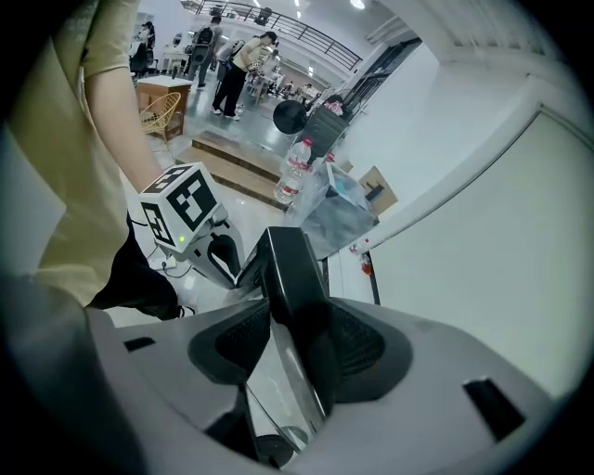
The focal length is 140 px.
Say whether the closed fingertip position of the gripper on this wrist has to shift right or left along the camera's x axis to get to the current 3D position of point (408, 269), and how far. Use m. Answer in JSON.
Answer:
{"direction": "right", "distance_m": 0.819}

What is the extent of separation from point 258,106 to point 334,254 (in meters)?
4.02

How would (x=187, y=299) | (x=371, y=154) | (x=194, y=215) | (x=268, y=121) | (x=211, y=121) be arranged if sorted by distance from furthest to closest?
(x=268, y=121)
(x=211, y=121)
(x=371, y=154)
(x=187, y=299)
(x=194, y=215)

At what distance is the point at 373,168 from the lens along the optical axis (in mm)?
1321

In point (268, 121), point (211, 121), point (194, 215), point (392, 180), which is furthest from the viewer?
point (268, 121)

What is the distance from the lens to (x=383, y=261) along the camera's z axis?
1098 millimetres

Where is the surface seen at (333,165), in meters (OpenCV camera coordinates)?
(0.295, -0.578, 1.138)

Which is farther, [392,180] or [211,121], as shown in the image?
[211,121]

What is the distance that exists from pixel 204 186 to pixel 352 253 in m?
1.35

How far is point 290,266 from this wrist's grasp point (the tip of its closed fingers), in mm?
26

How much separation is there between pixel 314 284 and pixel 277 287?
28 millimetres

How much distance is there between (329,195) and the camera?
0.87 meters

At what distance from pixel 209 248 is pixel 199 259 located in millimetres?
24

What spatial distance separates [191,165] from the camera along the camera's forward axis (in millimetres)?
130

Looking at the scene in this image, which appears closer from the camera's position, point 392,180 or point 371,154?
point 392,180

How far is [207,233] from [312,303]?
17.3 cm

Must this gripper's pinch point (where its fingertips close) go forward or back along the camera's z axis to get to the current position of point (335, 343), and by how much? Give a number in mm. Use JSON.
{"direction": "back", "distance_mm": 24}

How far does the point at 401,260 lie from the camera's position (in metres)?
0.96

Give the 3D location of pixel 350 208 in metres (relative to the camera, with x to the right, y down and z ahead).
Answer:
(0.347, -0.162, 0.924)

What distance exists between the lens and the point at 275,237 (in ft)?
0.38

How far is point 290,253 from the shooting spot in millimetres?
111

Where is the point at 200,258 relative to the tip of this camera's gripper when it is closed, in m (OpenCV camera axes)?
(-0.135, -0.015, 0.069)

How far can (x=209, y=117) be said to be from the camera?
174.6cm

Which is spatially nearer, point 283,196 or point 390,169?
point 390,169

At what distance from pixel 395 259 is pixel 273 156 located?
6.372 ft

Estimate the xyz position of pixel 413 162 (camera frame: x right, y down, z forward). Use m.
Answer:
(0.919, -0.559, 0.882)

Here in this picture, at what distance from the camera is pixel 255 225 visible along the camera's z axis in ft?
4.56
